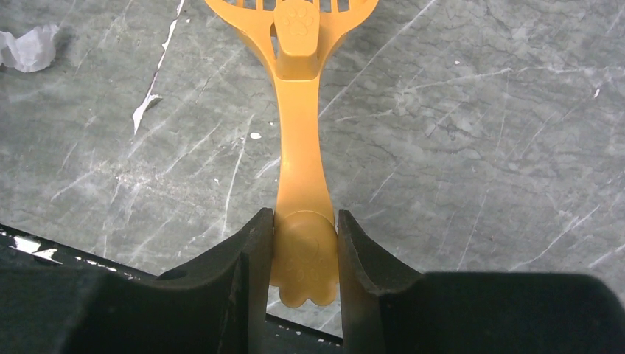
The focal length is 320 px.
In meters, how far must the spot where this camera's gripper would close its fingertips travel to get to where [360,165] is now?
0.120

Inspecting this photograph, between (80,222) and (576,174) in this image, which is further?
(576,174)

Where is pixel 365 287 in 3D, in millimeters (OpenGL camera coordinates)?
(9, -22, -62)

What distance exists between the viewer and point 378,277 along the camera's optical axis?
7.2 cm

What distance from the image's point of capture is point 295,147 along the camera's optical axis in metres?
0.146

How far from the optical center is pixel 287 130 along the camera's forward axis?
0.480 feet

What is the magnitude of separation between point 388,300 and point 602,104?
340mm

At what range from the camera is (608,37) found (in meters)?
0.268

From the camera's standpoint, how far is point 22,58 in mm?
213

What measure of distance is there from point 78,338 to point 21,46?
26.3 cm

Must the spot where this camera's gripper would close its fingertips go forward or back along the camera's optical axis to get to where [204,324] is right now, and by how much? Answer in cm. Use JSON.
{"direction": "back", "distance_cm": 8.9}

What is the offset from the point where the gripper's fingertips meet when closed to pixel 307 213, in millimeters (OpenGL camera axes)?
(1, 2, 7)

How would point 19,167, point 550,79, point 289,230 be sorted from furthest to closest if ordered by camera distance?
1. point 550,79
2. point 19,167
3. point 289,230

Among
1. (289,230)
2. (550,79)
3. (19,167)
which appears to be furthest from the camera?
(550,79)

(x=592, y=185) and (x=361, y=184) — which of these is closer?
(x=361, y=184)

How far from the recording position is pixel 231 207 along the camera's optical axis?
253 millimetres

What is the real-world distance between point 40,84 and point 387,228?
28.4 centimetres

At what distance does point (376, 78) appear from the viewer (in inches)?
9.94

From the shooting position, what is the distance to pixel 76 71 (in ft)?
0.757

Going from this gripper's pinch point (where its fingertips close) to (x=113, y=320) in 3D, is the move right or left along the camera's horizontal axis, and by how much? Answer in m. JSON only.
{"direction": "left", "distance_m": 0.020}

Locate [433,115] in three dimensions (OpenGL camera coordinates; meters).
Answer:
(0.094, 0.049, -0.260)

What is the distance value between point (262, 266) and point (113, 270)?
198mm

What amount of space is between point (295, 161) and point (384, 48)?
153 mm

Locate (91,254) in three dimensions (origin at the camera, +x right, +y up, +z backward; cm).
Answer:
(-17.7, -6.2, -24.7)

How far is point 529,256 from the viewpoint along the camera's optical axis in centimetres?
28.5

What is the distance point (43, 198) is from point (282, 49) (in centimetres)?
23.2

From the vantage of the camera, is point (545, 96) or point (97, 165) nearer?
point (97, 165)
